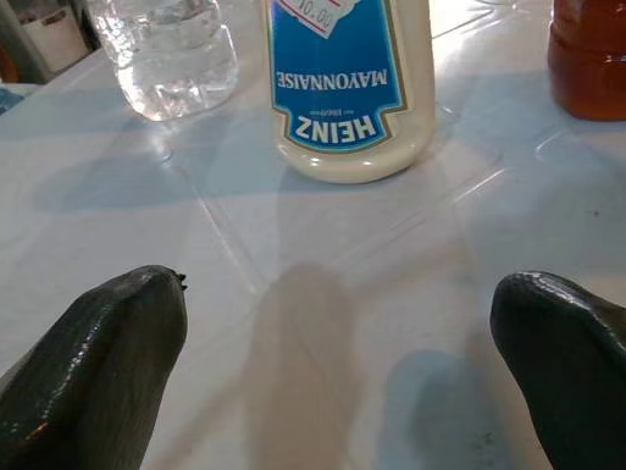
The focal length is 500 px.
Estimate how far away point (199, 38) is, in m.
0.242
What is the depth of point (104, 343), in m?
0.070
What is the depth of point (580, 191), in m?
0.159
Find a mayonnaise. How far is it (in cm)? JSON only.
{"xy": [345, 68], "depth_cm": 15.1}
